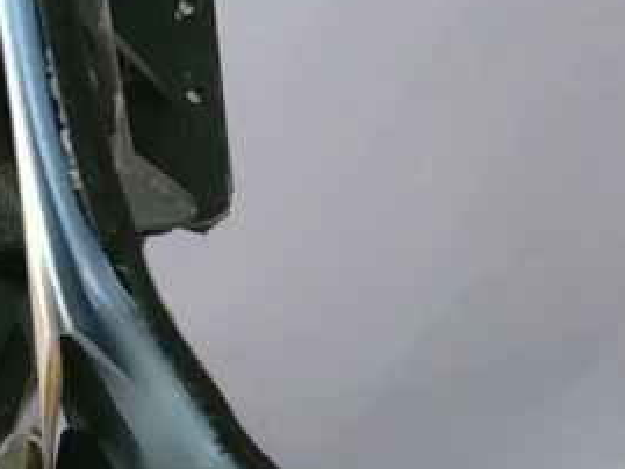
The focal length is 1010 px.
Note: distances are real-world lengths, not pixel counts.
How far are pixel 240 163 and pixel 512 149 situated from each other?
158 millimetres

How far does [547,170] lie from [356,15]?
143 millimetres

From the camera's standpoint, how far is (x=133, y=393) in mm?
97

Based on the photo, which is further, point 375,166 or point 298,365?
point 298,365

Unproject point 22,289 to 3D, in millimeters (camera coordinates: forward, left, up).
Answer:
(285, 85, -16)

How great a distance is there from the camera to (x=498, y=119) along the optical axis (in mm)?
619

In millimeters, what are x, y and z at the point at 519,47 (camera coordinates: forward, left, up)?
(602, -109, 102)

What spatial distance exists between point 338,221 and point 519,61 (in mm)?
138

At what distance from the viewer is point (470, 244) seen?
0.65 meters

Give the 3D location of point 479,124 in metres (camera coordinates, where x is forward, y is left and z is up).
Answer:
(0.622, -0.092, 0.062)

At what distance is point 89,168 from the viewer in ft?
0.31

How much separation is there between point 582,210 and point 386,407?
17.8cm

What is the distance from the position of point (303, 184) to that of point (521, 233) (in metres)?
0.13

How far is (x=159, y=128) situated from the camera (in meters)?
0.20

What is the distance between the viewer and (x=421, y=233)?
0.65m

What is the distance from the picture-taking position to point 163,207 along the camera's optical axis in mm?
188

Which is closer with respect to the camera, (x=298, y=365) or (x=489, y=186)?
(x=489, y=186)

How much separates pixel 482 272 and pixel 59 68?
0.58m

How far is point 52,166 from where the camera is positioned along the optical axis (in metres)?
0.09

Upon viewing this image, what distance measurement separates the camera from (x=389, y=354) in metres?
0.69
